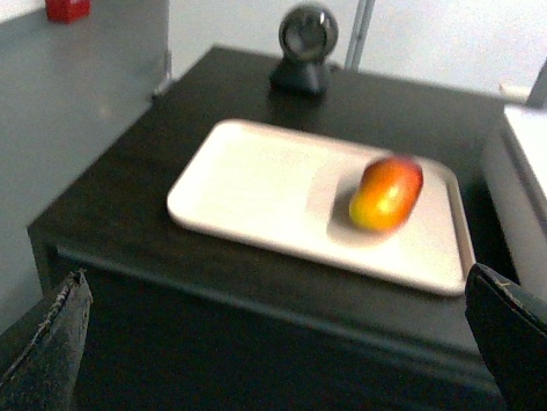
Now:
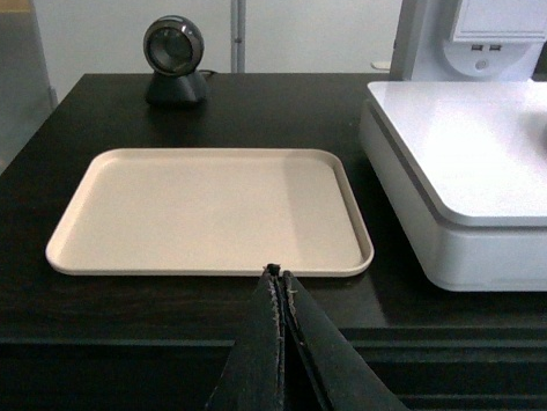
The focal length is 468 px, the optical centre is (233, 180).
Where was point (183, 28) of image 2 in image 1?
[321, 17]
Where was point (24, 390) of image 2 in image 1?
[124, 316]
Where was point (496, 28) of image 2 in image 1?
out of view
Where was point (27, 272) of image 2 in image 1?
[147, 214]
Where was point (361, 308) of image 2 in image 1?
[452, 328]
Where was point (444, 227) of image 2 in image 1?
out of view
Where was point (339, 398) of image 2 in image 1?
on the gripper
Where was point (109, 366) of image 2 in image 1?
[203, 315]
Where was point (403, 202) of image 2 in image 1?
[520, 234]
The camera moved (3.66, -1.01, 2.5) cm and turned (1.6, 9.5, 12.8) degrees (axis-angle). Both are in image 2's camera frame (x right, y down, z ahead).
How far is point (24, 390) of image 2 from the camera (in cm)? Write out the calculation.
Same point in image 1: (124, 316)
Lens distortion: small
Corrected for the turn = (124, 316) rotated by (-1.6, -9.5, -12.8) degrees = (75, 368)
Parallax in x = 75 − 24 = 51 px
Pixels from centre = 75 − 233 = -158 px
Depth = (focal length × move right − pixels from centre × move ahead) ÷ parallax = (468 × 3.66 − (-158) × 2.5) ÷ 51 = (1712.88 − (-395)) ÷ 51 = 2107.88 ÷ 51 = 41.3 cm
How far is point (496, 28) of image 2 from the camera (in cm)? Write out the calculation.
Same point in image 1: out of view, so can't triangulate
Depth ≈ 58.1 cm
